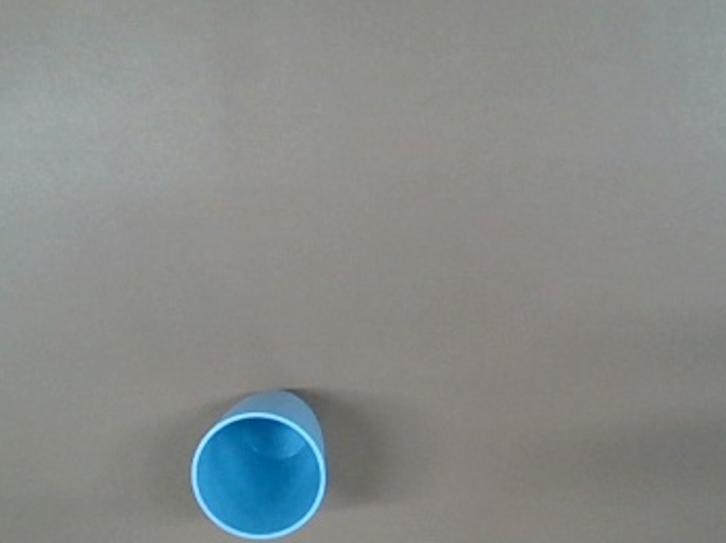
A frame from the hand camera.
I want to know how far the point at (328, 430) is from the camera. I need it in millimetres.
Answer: 564
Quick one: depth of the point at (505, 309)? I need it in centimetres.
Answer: 55.1
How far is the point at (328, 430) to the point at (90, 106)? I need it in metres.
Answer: 0.274
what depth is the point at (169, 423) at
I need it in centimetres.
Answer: 56.7
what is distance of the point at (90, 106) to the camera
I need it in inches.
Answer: 21.5
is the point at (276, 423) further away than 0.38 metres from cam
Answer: yes
